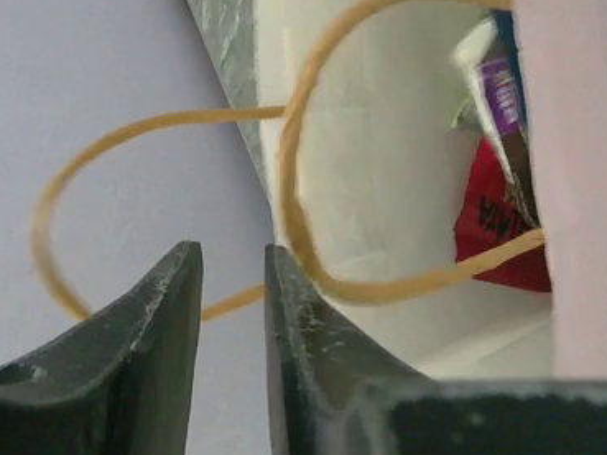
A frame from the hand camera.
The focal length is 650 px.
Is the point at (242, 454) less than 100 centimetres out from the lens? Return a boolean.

True

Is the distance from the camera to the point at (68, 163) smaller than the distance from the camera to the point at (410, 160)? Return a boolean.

False

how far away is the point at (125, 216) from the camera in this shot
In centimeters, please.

The point at (125, 216) sits 47.5 centimetres from the camera.

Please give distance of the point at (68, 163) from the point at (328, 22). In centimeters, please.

The straight-line distance between the point at (68, 163) and the point at (328, 22) is 29.9 centimetres.

